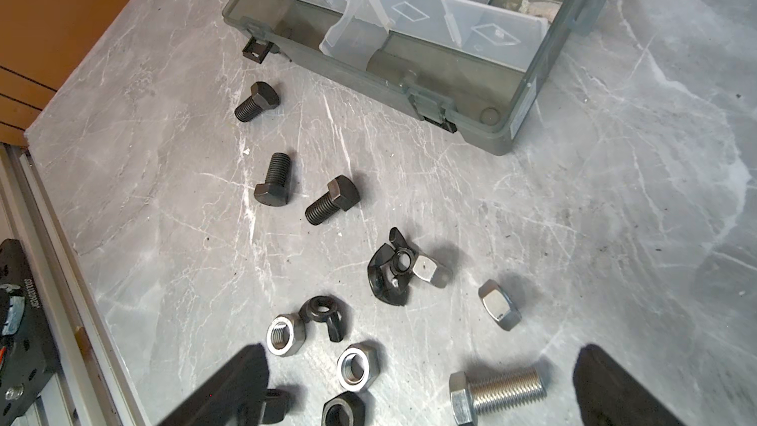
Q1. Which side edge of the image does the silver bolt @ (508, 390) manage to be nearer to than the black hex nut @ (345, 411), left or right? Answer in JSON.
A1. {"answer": "right"}

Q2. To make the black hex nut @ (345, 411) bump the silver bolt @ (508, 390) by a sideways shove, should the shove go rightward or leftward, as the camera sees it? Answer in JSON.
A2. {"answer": "rightward"}

